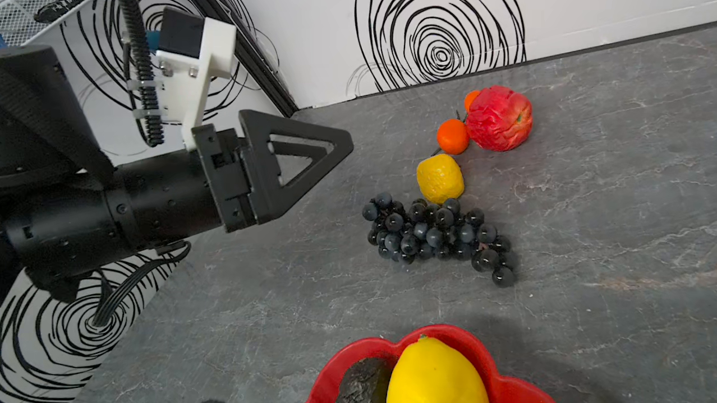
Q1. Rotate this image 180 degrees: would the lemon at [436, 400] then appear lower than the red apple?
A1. no

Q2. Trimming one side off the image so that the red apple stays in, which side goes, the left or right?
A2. left

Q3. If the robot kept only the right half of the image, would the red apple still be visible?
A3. yes

